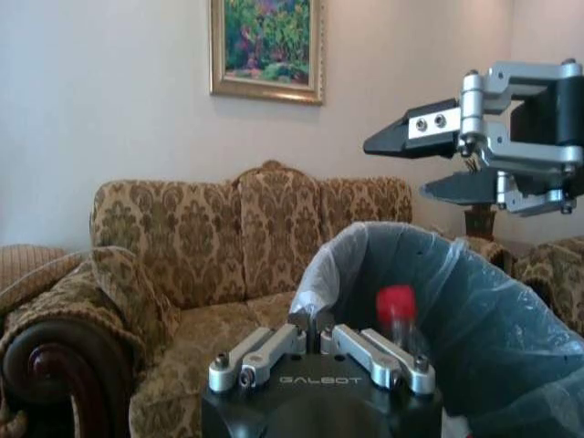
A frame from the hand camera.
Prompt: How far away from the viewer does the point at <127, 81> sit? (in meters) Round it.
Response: 1.7 m

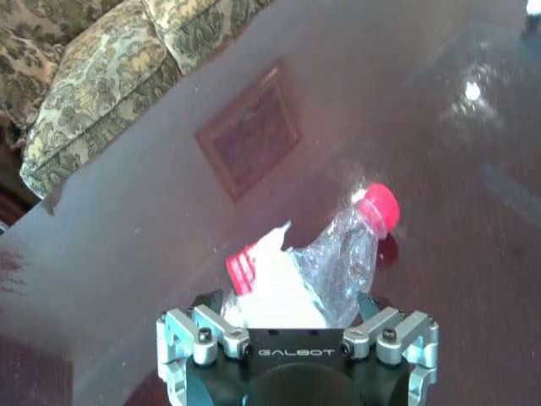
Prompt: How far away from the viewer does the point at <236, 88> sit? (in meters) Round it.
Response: 0.4 m

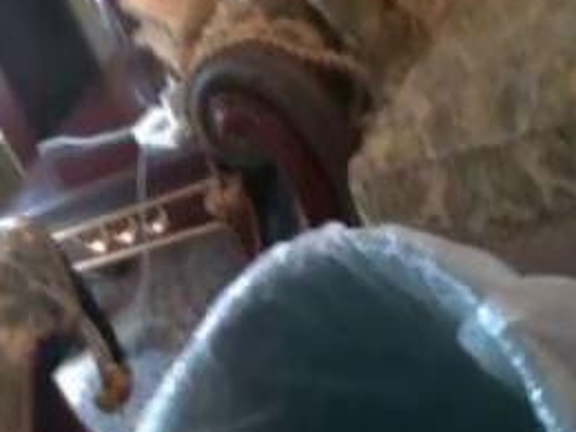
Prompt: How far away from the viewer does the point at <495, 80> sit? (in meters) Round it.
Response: 1.3 m

